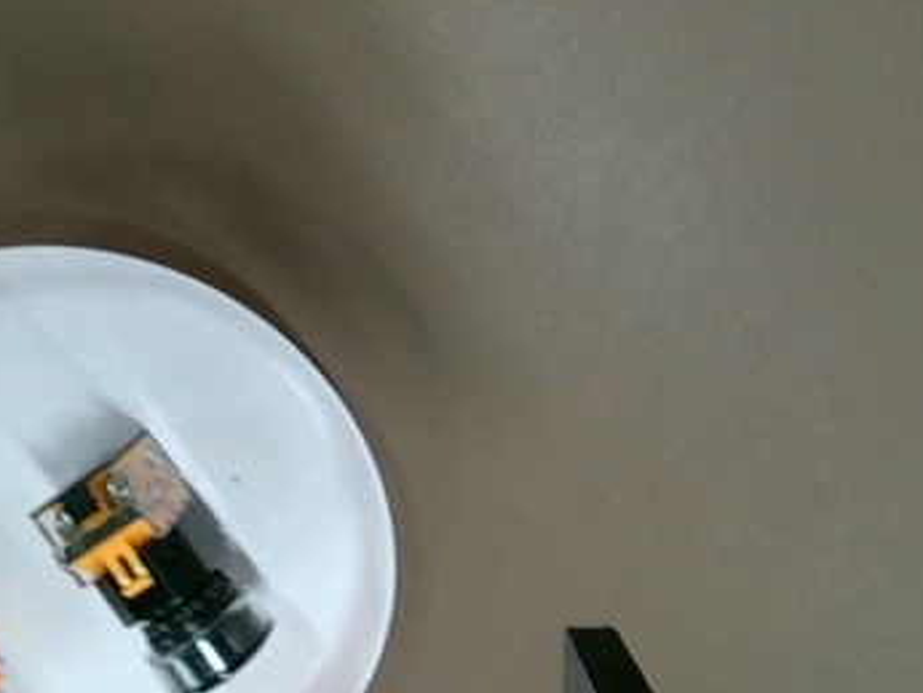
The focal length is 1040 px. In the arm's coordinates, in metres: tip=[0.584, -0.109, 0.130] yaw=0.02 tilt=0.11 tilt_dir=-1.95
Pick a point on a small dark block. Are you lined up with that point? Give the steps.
Small dark block: at (153, 565)
Spot straight below the gripper: (304, 385)
Error right in the image ≈ -0.038 m
Error up in the image ≈ -0.039 m
Image right, in the arm's axes = (cos(yaw), sin(yaw)) = (cos(0.02), sin(0.02)) = (1.000, 0.020)
Image up, in the arm's axes = (-sin(yaw), cos(yaw)) = (-0.020, 1.000)
Move = error right × image right + error up × image up = -0.038 × (1.000, 0.020) + (-0.039) × (-0.020, 1.000) = (-0.037, -0.040) m
Target = tip + move = (0.584, -0.109) + (-0.037, -0.040) = (0.547, -0.149) m
Distance to move = √((-0.037)² + (-0.040)²) = 0.054 m
Lined up (within 0.02 m)? 0.054 ≥ 0.02, so no
